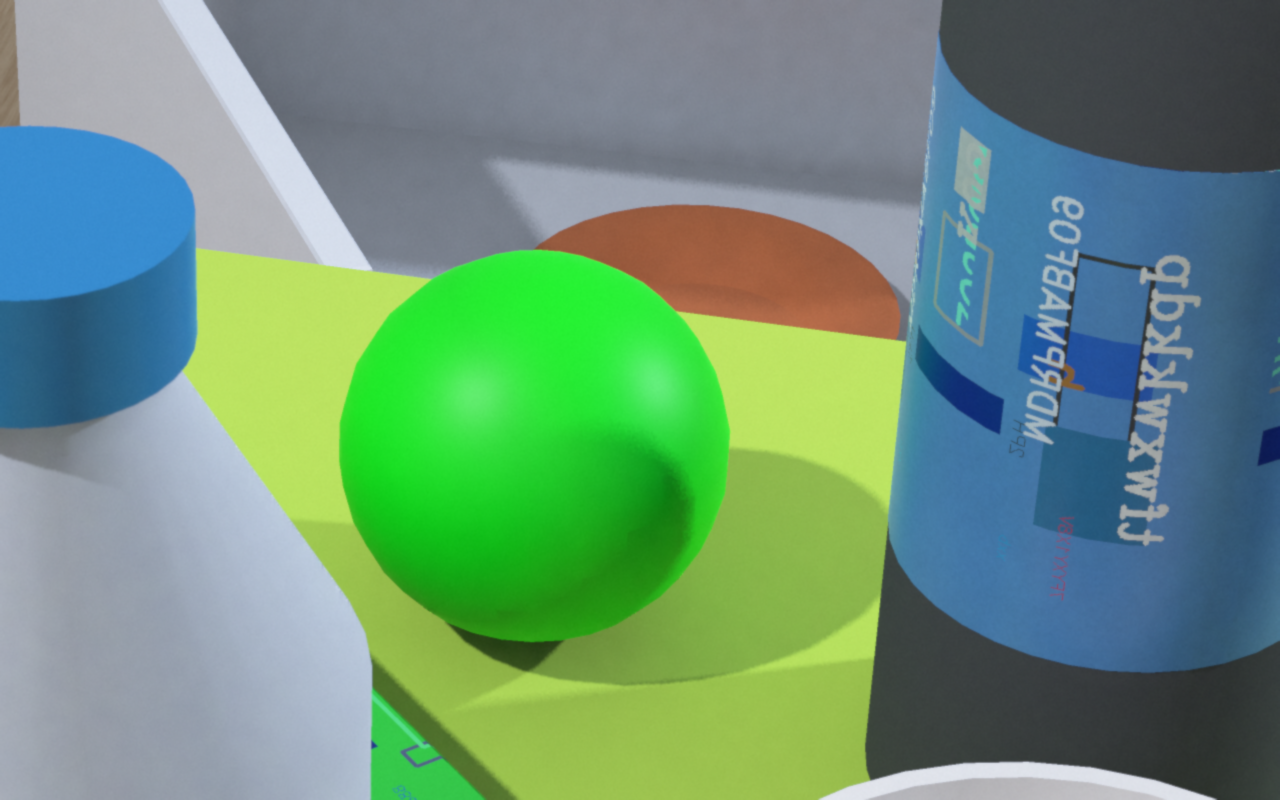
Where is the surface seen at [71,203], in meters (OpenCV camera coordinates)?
(-0.050, -0.017, 0.337)

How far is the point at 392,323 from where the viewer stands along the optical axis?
0.548 metres

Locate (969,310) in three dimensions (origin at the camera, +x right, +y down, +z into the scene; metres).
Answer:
(0.042, -0.011, 0.484)

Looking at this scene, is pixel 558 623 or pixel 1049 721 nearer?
pixel 1049 721

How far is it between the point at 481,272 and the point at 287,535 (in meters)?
0.189

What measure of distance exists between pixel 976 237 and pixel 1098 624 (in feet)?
0.181

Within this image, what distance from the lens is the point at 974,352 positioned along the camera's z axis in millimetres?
486

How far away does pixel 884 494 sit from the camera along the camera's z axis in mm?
601

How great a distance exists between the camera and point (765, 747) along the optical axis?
21.53 inches

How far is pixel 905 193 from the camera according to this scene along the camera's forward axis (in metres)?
1.773

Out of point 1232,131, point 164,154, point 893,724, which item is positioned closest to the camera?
point 1232,131

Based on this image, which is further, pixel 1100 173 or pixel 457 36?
pixel 457 36

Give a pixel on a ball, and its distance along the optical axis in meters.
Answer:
(534, 446), 0.529 meters

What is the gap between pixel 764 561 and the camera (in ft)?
1.918

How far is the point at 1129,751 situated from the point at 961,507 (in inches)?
1.60

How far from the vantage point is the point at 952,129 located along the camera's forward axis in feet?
1.569

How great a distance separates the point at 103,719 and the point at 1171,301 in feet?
0.579

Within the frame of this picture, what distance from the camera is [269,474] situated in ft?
1.960
